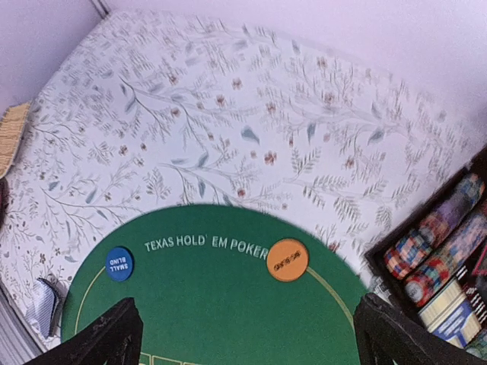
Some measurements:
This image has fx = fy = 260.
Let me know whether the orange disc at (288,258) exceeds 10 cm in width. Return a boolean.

false

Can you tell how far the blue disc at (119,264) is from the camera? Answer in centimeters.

32.0

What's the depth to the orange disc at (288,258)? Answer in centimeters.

29.4

